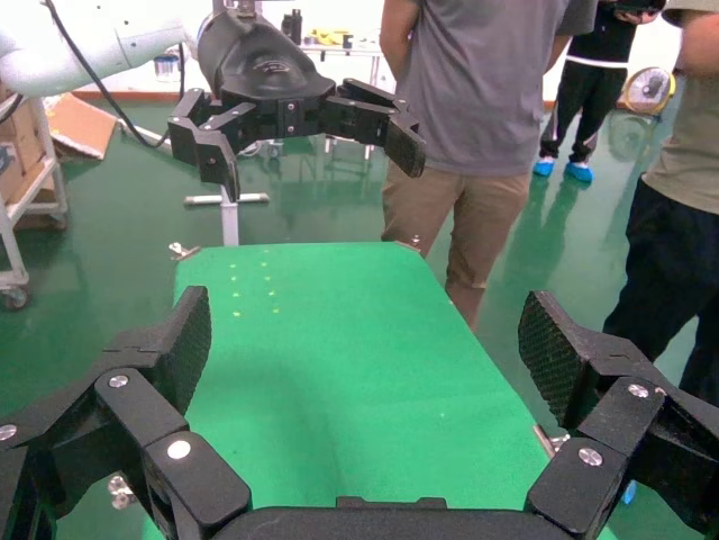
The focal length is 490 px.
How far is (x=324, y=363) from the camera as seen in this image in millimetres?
879

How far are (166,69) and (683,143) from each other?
456.2 cm

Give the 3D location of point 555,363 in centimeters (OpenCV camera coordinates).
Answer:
(5.1, 2.5, 12.9)

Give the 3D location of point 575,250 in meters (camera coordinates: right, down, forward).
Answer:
(1.220, -0.110, 2.824)

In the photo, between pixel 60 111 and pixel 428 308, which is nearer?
pixel 428 308

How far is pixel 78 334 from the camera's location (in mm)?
1839

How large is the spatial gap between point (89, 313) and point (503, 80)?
1761 mm

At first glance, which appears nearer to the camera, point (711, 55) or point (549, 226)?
point (711, 55)

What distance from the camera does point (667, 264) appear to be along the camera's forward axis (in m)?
1.145

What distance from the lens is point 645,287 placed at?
120.7 cm

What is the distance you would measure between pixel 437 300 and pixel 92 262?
1889 mm

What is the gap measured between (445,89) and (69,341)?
1.617 meters

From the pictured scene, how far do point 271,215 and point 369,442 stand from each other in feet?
7.616

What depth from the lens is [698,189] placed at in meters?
1.080

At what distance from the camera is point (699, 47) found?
92.1 cm

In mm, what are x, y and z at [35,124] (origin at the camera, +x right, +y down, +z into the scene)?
(-1487, -668, 2172)

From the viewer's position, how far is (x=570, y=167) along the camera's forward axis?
3810 millimetres

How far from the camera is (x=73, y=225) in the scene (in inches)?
101.97

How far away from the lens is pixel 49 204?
2.401m

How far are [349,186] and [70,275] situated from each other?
1794 millimetres

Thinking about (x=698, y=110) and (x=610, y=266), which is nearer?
(x=698, y=110)
